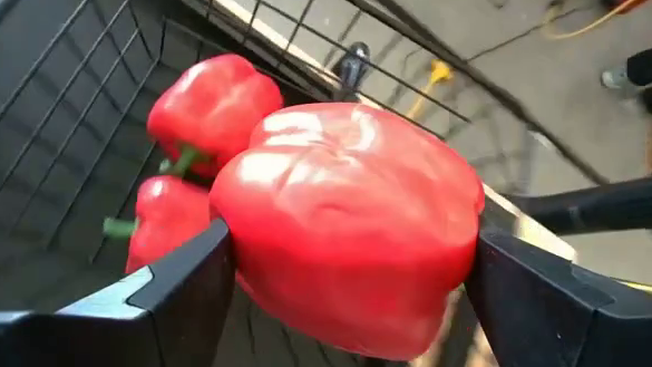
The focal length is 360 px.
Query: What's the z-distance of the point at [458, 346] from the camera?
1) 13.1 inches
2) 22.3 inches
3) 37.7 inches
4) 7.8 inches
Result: 1) 13.1 inches
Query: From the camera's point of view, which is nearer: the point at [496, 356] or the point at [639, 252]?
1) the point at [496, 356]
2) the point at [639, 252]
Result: 1) the point at [496, 356]
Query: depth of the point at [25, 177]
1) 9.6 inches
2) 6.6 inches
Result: 1) 9.6 inches
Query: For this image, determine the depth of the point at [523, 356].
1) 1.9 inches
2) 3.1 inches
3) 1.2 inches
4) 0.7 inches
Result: 2) 3.1 inches
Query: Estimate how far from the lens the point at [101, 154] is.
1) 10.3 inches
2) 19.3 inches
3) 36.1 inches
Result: 1) 10.3 inches
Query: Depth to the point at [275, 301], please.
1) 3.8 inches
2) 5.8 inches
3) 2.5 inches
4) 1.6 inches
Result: 1) 3.8 inches
